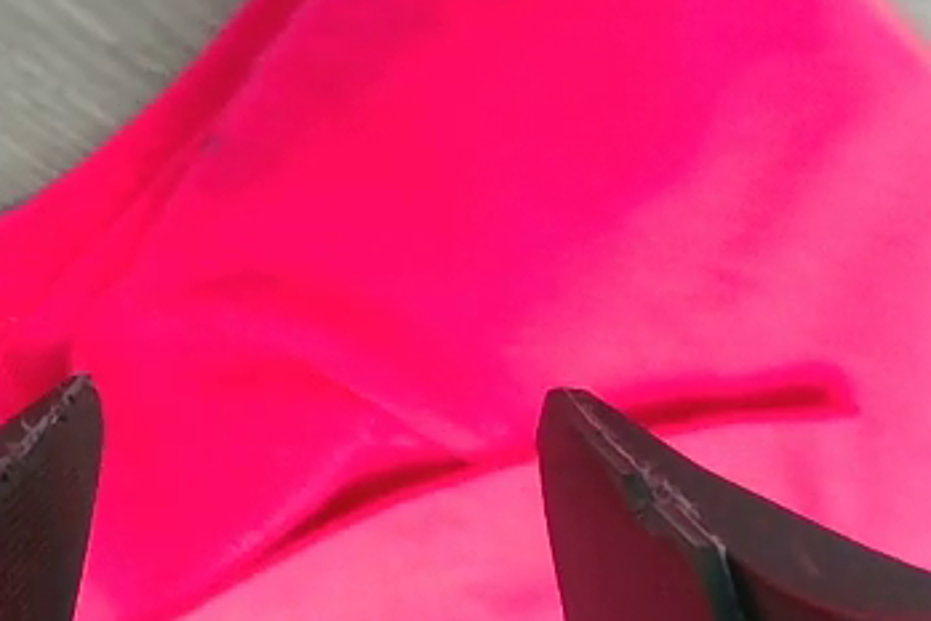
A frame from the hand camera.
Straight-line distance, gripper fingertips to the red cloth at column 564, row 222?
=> 6.1 centimetres
